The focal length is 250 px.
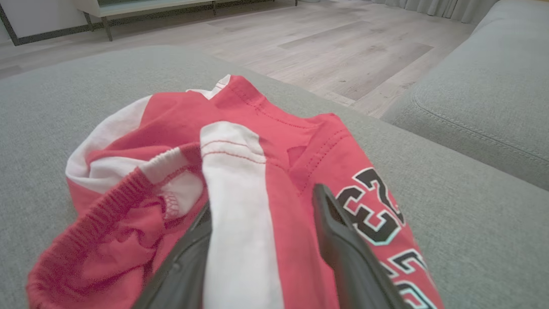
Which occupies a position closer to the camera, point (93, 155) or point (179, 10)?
point (93, 155)

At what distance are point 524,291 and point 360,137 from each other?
14.8 cm

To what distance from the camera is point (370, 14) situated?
102.52 inches

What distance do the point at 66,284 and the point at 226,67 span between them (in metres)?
0.33

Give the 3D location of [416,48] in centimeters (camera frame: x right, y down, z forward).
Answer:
(98.5, -73.5, 179.4)

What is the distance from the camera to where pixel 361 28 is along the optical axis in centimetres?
212.8

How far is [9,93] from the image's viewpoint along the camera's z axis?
0.27 meters

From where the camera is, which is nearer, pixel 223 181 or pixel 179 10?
pixel 223 181

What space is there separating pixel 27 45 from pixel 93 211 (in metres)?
2.13

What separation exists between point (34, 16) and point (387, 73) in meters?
2.14

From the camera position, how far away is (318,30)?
200.8 cm

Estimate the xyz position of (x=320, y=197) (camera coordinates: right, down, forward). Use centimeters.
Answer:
(1.8, 1.6, 9.5)

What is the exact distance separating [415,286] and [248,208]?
2.54 inches

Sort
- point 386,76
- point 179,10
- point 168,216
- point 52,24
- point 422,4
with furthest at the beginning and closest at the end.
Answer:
point 422,4, point 179,10, point 52,24, point 386,76, point 168,216

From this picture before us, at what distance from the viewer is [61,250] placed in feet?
0.30

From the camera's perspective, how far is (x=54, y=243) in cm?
9.1

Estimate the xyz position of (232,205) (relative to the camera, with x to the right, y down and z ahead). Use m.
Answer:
(-0.015, 0.019, 0.090)

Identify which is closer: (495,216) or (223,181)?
(223,181)

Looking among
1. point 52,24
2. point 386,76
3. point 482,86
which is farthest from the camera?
point 52,24

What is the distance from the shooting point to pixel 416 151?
22.4 centimetres

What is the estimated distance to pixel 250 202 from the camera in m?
0.09

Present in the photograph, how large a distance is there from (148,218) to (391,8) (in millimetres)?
3610

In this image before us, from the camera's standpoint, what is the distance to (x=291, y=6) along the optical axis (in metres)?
2.69
